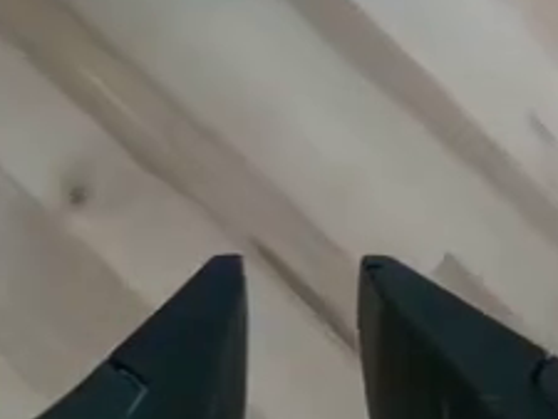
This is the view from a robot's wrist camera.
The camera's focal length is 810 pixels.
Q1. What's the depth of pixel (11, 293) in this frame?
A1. Roughly 25.7 cm.

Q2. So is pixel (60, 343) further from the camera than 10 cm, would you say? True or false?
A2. True.

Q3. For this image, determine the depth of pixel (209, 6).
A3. Roughly 28.3 cm.

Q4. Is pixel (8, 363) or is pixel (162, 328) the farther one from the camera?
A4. Pixel (8, 363).

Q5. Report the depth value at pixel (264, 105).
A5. Roughly 28.5 cm.

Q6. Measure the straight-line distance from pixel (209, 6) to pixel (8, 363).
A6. Roughly 13.8 cm.

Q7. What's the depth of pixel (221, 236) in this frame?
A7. Roughly 27.7 cm.

